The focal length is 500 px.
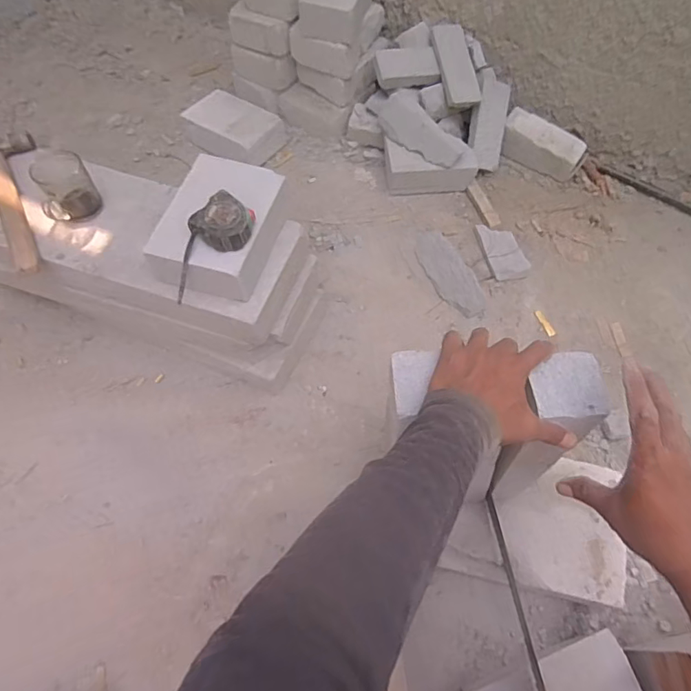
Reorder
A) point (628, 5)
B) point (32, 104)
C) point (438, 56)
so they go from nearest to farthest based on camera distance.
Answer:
point (628, 5) < point (438, 56) < point (32, 104)

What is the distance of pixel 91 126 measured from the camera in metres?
1.304

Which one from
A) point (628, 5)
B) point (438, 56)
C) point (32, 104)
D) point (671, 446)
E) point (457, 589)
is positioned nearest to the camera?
point (671, 446)

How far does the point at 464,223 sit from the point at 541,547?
685 millimetres

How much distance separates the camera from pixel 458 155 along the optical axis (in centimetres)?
106.4

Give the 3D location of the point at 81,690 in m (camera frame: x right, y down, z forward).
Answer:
(-0.349, 0.461, 0.724)

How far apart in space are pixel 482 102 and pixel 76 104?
39.80 inches

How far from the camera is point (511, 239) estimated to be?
1054 millimetres

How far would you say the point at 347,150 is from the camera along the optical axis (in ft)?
3.972

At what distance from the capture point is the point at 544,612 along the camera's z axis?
2.490ft

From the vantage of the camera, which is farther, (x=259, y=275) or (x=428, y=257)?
(x=428, y=257)

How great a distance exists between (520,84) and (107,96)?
3.431ft

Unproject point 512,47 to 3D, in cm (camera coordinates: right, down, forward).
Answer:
(38.2, -68.1, 108.6)

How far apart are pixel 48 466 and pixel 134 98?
973mm

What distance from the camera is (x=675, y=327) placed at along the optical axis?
38.44 inches

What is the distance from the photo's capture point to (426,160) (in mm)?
1076

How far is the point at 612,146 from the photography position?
1112 millimetres

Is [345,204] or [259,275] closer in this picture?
[259,275]

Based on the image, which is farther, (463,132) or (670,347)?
(463,132)

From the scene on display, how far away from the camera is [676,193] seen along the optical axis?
113.2 cm

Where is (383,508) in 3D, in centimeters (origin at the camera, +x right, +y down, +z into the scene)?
(2.7, 10.9, 34.0)

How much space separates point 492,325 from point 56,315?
0.840 m

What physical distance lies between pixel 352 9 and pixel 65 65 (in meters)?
0.782
